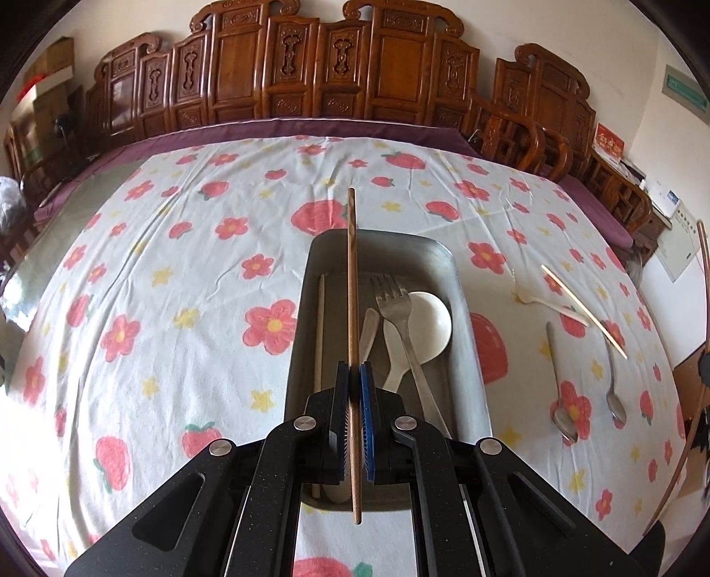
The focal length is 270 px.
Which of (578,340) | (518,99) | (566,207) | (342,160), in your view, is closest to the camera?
(578,340)

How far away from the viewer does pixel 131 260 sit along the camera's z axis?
0.851ft

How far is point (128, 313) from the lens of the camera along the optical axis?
215 millimetres

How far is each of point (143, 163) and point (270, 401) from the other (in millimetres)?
647

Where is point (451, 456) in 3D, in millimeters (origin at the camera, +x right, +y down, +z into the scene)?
(28, 44, 66)

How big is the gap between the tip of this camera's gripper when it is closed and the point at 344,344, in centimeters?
9.2

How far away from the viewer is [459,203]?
1.259 feet

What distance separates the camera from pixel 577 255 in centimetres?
35.4

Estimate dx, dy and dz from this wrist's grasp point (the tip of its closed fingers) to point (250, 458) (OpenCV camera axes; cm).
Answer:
(-3.2, 1.3, -6.1)

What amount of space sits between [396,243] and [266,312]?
0.132 m

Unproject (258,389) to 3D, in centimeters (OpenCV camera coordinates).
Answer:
(-7.4, 6.7, 19.3)

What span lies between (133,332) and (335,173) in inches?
14.04

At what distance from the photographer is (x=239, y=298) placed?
24.2cm

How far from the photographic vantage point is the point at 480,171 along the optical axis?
1.598ft

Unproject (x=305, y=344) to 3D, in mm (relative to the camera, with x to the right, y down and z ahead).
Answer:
(-36, 32, 201)

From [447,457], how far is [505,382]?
18.9cm

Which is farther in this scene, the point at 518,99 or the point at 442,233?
the point at 518,99

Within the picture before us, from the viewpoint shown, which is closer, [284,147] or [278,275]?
[278,275]

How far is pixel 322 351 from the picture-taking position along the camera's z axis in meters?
0.216

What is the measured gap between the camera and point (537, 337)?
24.5 centimetres

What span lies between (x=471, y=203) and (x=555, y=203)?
11.58 inches

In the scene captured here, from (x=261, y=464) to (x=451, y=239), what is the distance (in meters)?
0.325

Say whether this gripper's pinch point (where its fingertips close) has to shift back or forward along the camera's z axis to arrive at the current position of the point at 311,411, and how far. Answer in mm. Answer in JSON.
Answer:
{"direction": "back", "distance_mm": 41}

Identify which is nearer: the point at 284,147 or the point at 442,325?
the point at 442,325

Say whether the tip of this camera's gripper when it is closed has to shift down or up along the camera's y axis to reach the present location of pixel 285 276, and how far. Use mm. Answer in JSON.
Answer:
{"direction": "up", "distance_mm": 60}

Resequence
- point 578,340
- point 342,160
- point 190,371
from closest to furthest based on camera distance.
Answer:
1. point 190,371
2. point 578,340
3. point 342,160

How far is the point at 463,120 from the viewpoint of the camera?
0.950 metres
